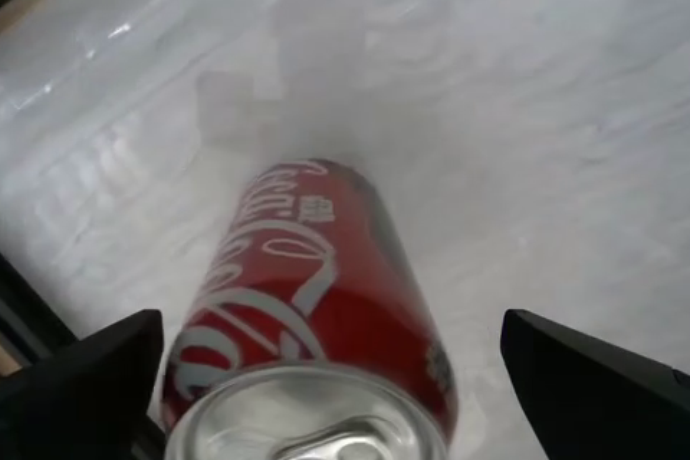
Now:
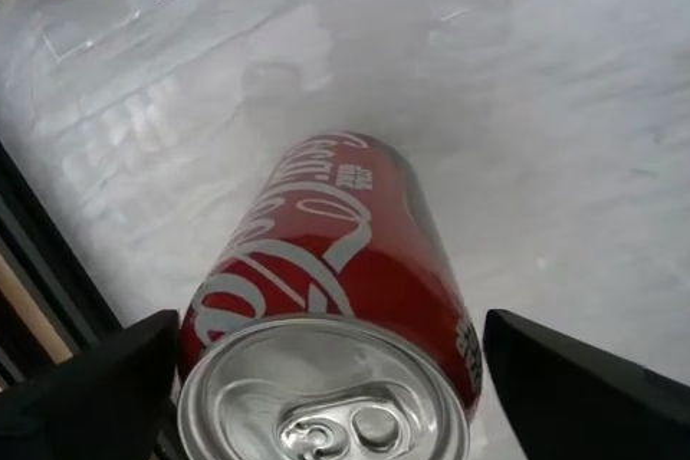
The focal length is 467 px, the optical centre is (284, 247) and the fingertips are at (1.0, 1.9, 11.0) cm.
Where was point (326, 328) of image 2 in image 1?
[301, 373]
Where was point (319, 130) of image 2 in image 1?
[282, 153]
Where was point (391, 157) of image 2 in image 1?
[351, 181]
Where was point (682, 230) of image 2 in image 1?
[638, 207]
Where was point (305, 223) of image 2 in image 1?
[271, 267]
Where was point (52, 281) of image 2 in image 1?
[37, 345]
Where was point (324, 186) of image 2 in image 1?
[287, 223]
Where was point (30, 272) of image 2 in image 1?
[14, 340]
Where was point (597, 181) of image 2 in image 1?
[549, 174]
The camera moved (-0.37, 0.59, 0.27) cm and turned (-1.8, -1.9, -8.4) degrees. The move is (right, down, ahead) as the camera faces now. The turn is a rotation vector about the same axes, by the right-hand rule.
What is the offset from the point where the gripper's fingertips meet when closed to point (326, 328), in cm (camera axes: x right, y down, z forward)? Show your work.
In image 1: (301, 373)
Lens distortion: small
Without the rotation = (301, 373) rotated by (1.8, 1.9, 8.4) degrees = (299, 360)
Shift in y = 360 - 328 = 32 px
Pixels from centre = 360 - 247 = 113 px
Depth = (focal length * move down - pixels from centre * move ahead) / shift = (467 * 0.59 - 113 * 0.27) / 32 = (275.53 - 30.51) / 32 = 245.02 / 32 = 7.7 cm
Right of the camera = (x - centre x) * depth / focal length = (326 - 284) * 7.7 / 467 = 0.7 cm
Down from the camera = (y - centre y) * depth / focal length = (328 - 247) * 7.7 / 467 = 1.3 cm
Offset = (right, down, depth) - fingertips = (0.7, 1.3, 7.7) - (1.0, 1.9, 11.0) = (-0.3, -0.6, -3.3) cm
Between the fingers? maybe
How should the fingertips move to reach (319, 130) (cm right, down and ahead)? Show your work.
In image 1: (282, 153)
Lens distortion: small, but the point shifts too little to triangulate reliably
Estimated depth ≈ 18.4 cm
Right of the camera = (x - centre x) * depth / focal length = (319 - 284) * 18.4 / 467 = 1.4 cm
Down from the camera = (y - centre y) * depth / focal length = (130 - 247) * 18.4 / 467 = -4.6 cm
Offset = (right, down, depth) - fingertips = (1.4, -4.6, 18.4) - (1.0, 1.9, 11.0) = (0.4, -6.5, 7.4) cm
Between the fingers? no
